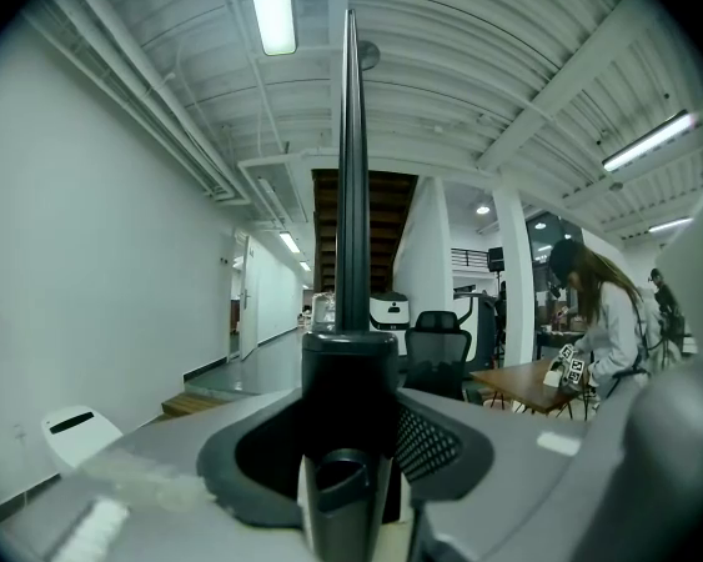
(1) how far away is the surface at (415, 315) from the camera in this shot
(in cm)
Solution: 233.2 cm
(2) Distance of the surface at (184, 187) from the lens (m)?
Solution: 1.481 m
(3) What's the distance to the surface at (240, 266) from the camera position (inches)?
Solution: 122.0 in
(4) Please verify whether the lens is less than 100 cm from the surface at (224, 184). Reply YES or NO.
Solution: NO
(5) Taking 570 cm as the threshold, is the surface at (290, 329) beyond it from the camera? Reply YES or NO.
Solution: NO
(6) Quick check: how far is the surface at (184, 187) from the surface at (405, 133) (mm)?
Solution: 2341 mm
